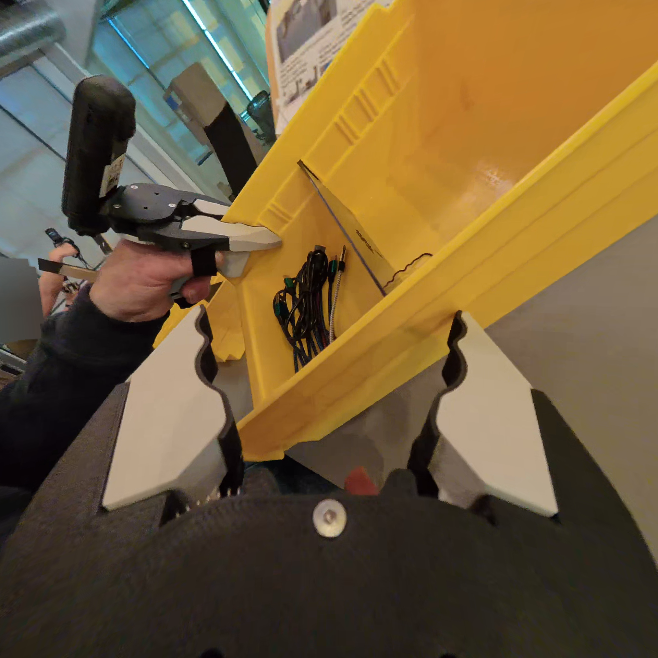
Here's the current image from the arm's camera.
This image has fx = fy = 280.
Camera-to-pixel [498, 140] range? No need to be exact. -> 20 cm.
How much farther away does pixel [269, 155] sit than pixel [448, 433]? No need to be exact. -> 17 cm.
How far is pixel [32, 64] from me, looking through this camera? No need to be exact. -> 362 cm.
